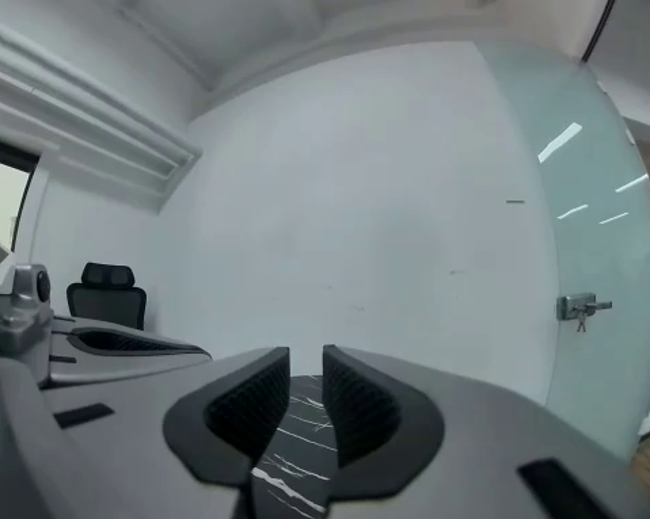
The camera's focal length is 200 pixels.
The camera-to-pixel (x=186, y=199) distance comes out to 1.3 metres.
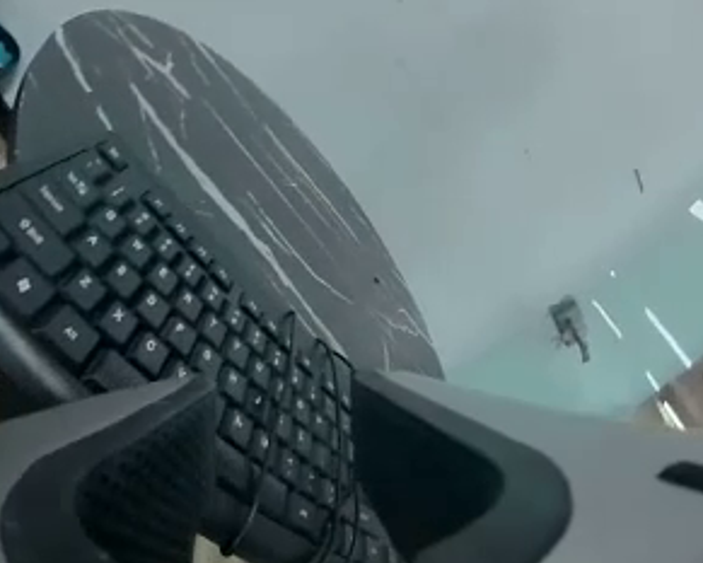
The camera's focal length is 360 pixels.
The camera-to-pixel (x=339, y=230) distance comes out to 0.6 metres.
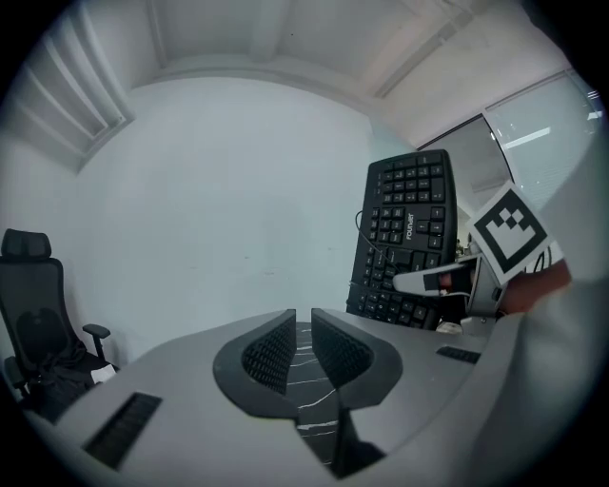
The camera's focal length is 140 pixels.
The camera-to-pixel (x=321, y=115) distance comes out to 0.9 metres.
